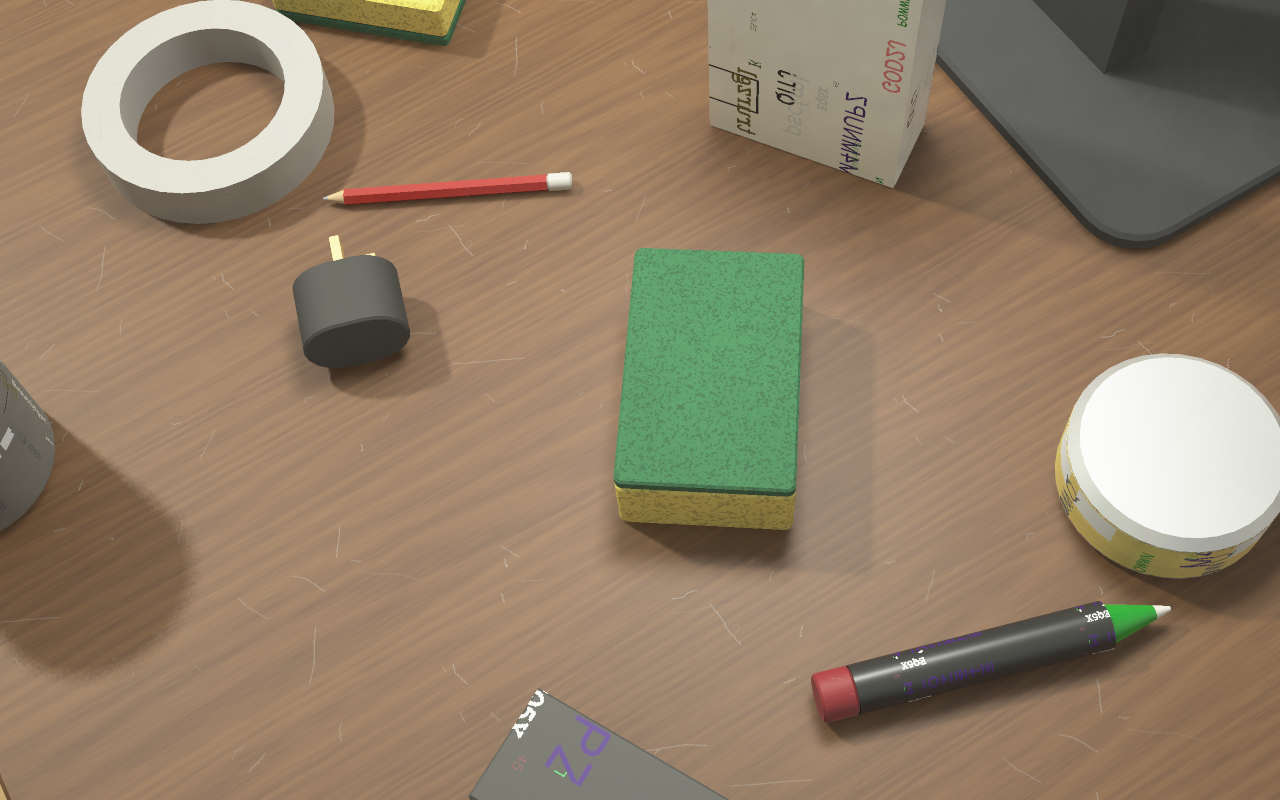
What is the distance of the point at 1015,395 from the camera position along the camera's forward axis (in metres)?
0.662

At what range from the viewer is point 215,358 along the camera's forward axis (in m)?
0.689

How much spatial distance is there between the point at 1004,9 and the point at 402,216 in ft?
0.972

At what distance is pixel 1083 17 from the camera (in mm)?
716

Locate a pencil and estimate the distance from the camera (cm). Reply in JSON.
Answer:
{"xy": [453, 189], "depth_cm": 71.6}

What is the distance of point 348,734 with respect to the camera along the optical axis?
23.95 inches

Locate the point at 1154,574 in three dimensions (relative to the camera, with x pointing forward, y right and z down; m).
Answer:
(0.616, 0.199, 0.068)

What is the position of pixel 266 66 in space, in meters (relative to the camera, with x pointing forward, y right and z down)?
(0.759, -0.178, -0.159)

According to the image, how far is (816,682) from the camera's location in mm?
591

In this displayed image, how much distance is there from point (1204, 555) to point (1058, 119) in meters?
0.220

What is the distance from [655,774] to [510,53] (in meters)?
0.366

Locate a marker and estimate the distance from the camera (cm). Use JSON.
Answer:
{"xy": [976, 658], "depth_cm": 59.1}

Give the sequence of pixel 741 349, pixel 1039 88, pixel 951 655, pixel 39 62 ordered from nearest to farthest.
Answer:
pixel 951 655 < pixel 741 349 < pixel 1039 88 < pixel 39 62

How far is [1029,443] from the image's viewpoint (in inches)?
25.63

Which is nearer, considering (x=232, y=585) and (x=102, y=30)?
(x=232, y=585)

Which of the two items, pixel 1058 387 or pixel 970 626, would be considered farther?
pixel 1058 387

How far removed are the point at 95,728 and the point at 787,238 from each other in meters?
0.351

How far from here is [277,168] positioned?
711 millimetres

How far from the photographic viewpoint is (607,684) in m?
0.612
